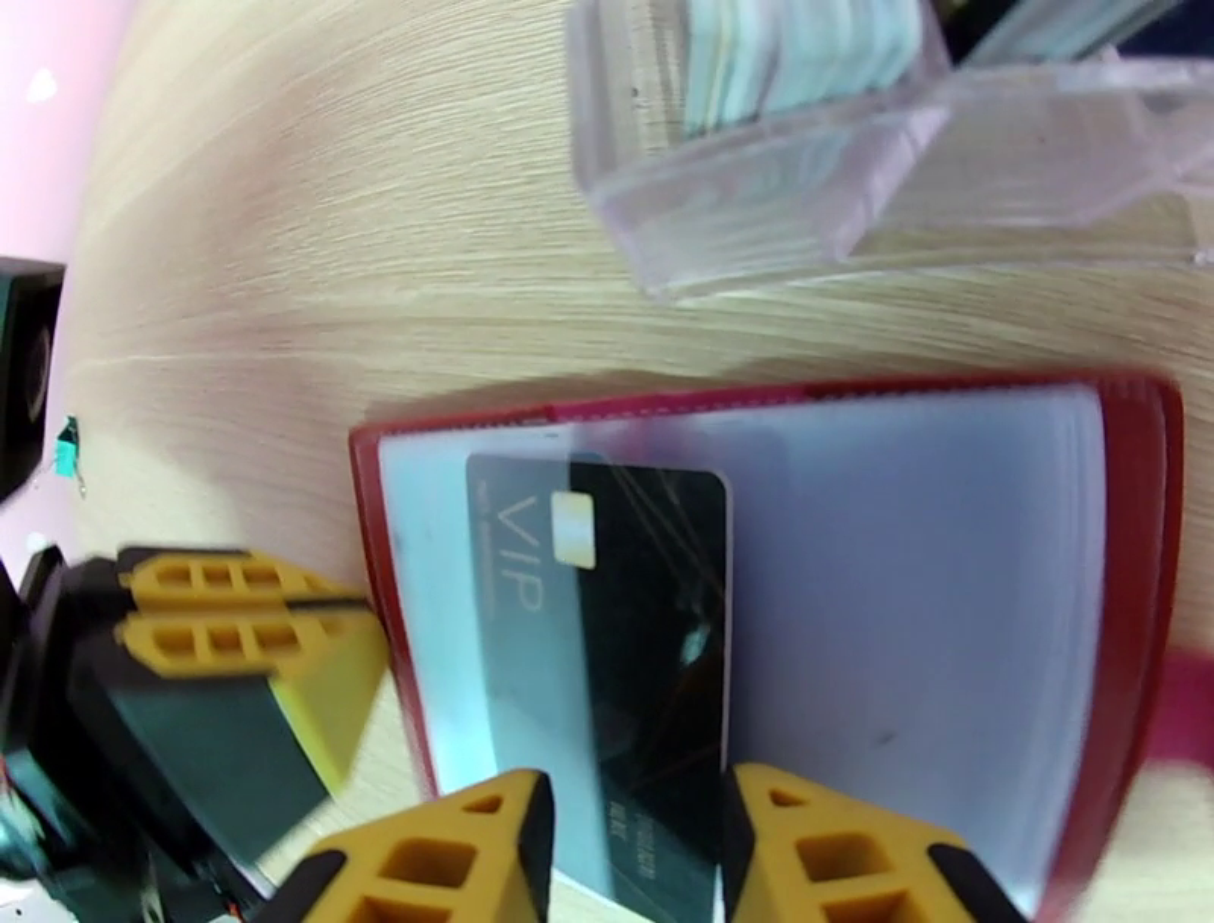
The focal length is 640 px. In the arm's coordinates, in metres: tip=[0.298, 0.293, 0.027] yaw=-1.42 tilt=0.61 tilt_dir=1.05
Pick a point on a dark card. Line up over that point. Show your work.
Dark card: at (630, 609)
Where the gripper would land: (665, 770)
Error right in the picture ~ -0.007 m
Error up in the picture ~ 0.026 m
Picture right, in the arm's axes = (cos(yaw), sin(yaw)) = (cos(-1.42), sin(-1.42)) = (0.150, -0.989)
Picture up, in the arm's axes = (-sin(yaw), cos(yaw)) = (0.989, 0.150)
Move = error right * picture right + error up * picture up = -0.007 * (0.150, -0.989) + 0.026 * (0.989, 0.150) = (0.025, 0.011) m
New position = tip + move = (0.298, 0.293) + (0.025, 0.011) = (0.323, 0.304) m
Length of the move = sqrt(0.025**2 + 0.011**2) = 0.027 m
Already lined up (within 0.02 m)? 0.027 >= 0.02, so no
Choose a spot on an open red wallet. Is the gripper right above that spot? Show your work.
Open red wallet: at (1131, 609)
Where the gripper would land: (665, 770)
Error right in the picture ~ 0.070 m
Error up in the picture ~ 0.032 m
Picture right, in the arm's axes = (cos(yaw), sin(yaw)) = (cos(-1.42), sin(-1.42)) = (0.150, -0.989)
Picture up, in the arm's axes = (-sin(yaw), cos(yaw)) = (0.989, 0.150)
Move = error right * picture right + error up * picture up = 0.070 * (0.150, -0.989) + 0.032 * (0.989, 0.150) = (0.042, -0.064) m
New position = tip + move = (0.298, 0.293) + (0.042, -0.064) = (0.340, 0.229) m
Length of the move = sqrt(0.042**2 + (-0.064)**2) = 0.077 m
Lined up (within 0.02 m)? 0.077 >= 0.02, so no
